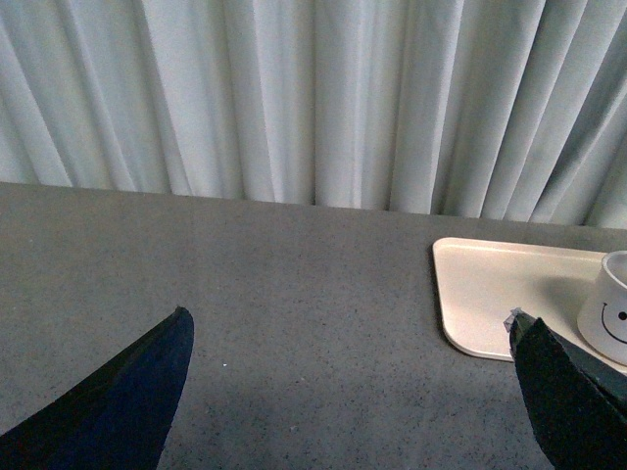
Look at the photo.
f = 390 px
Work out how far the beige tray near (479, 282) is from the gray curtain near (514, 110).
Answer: Just about 0.249m.
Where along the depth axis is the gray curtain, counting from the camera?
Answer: Roughly 0.543m from the viewpoint.
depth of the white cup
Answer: Looks like 0.390m.
